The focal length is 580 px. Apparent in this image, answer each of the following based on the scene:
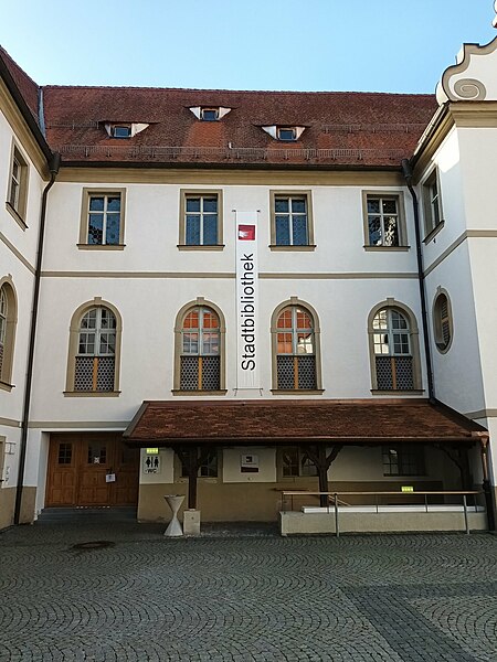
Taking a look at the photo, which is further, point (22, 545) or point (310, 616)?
point (22, 545)

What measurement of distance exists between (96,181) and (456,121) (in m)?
9.38

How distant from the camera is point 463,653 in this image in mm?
5191

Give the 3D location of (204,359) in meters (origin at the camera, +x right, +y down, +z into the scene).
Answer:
(-1.14, 0.74, 15.23)

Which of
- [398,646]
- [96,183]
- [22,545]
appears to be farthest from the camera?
[96,183]

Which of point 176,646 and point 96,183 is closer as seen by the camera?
point 176,646

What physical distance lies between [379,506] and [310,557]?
3.07m

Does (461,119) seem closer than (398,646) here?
No

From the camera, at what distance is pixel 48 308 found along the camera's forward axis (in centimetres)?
1517

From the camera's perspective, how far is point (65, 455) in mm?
15312

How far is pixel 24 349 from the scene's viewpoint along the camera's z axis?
1443 cm

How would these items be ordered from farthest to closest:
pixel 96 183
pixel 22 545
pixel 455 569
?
pixel 96 183, pixel 22 545, pixel 455 569

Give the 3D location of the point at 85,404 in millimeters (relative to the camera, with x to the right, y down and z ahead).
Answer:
(-4085, 1842, 14625)

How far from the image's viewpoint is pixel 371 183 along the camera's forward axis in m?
16.4

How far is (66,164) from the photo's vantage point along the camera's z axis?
15828 mm

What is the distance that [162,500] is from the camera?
46.5ft

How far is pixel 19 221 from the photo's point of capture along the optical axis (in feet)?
45.5

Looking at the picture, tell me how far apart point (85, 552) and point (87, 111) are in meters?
14.6

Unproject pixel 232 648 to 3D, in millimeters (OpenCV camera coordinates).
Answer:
(-148, 2933, 5387)

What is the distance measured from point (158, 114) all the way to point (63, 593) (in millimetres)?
15860

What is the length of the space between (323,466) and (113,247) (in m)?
7.89

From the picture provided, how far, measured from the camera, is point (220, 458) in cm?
1459

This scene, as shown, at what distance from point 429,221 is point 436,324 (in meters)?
2.85
